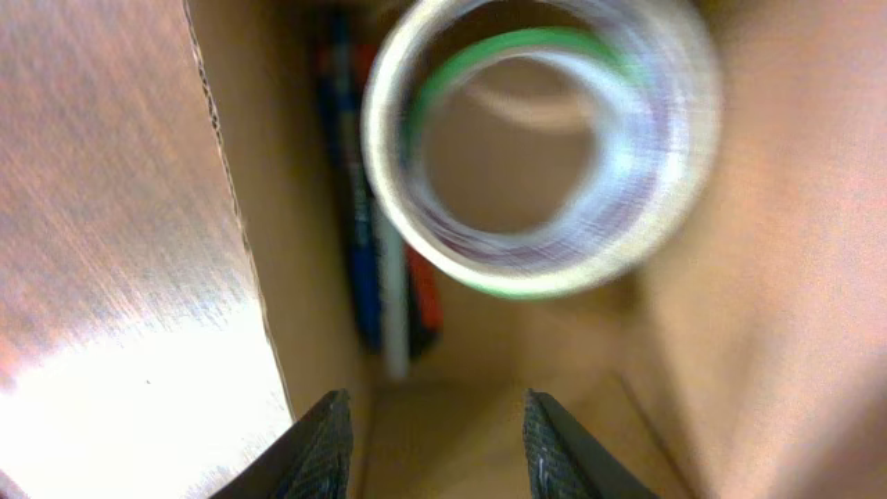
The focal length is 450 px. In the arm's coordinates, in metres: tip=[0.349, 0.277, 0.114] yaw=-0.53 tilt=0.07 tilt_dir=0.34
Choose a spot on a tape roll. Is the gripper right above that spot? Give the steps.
Tape roll: at (539, 146)
Where the gripper would land: (429, 225)
Gap right in the image ≈ 0.049 m
Gap up in the image ≈ 0.037 m
Image right, in the arm's axes = (cos(yaw), sin(yaw)) = (cos(-0.53), sin(-0.53)) = (0.863, -0.506)
Image up, in the arm's axes = (-sin(yaw), cos(yaw)) = (0.506, 0.863)
Move = gap right × image right + gap up × image up = 0.049 × (0.863, -0.506) + 0.037 × (0.506, 0.863) = (0.061, 0.007) m
Target = tip + move = (0.349, 0.277) + (0.061, 0.007) = (0.410, 0.284) m
Distance to move = √(0.061² + 0.007²) = 0.061 m
Lined up (within 0.02 m)? 0.061 ≥ 0.02, so no
